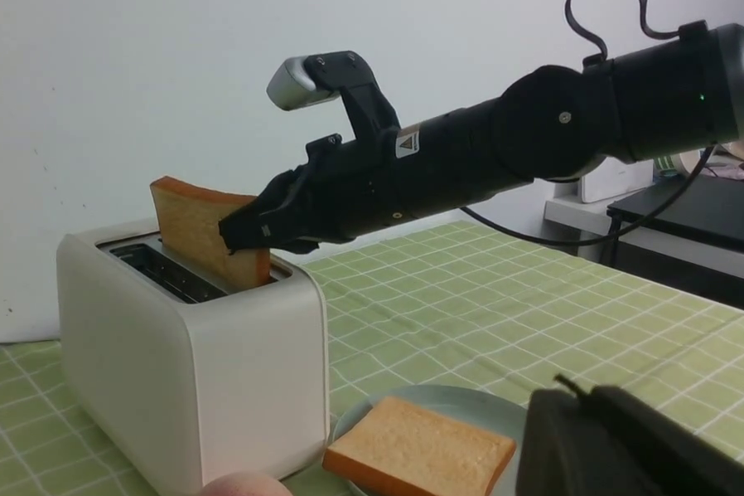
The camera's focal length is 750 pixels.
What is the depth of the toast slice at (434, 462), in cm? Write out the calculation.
Actual size ≈ 11.3 cm
Opposite edges: (353, 426), (493, 488)
Apparent size = √((493 − 353)² + (488 − 426)²) = 153 px
Distance = focal length × actual size ÷ apparent size = 750 × 11.3 ÷ 153 = 55.4 cm
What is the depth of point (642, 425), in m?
0.101
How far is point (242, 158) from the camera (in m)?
0.953
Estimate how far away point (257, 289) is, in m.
0.518
